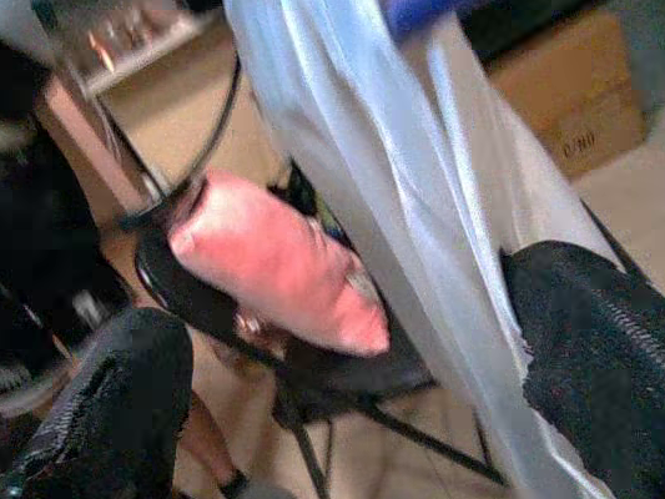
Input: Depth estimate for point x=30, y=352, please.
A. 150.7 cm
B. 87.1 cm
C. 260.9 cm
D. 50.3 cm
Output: B
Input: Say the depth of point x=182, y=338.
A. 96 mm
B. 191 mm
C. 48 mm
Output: A
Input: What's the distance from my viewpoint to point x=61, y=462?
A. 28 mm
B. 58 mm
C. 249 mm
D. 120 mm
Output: B
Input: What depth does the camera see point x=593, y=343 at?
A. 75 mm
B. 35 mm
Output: A
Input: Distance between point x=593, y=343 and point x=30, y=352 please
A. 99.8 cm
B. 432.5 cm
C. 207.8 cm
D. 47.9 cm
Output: A
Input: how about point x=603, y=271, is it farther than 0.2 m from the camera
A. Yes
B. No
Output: B
